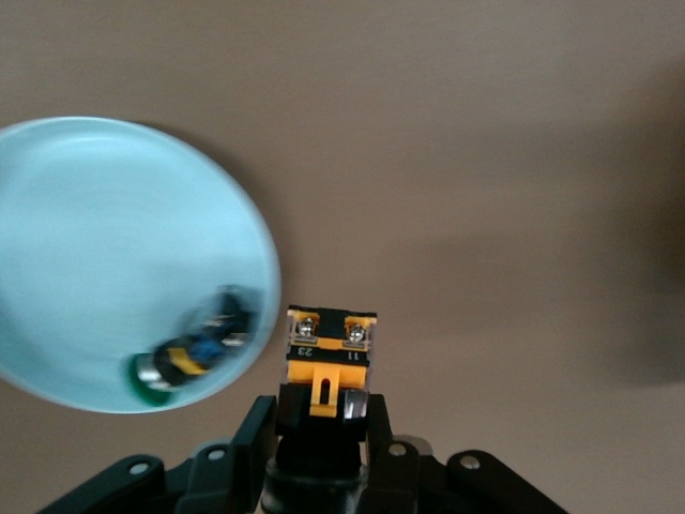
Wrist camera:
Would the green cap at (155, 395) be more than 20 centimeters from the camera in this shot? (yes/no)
yes

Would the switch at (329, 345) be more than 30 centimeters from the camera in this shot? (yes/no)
no

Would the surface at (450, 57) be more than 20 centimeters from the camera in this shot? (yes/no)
yes

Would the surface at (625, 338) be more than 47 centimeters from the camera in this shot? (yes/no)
no

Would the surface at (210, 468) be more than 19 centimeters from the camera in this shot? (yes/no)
no

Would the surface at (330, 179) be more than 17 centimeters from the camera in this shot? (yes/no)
yes

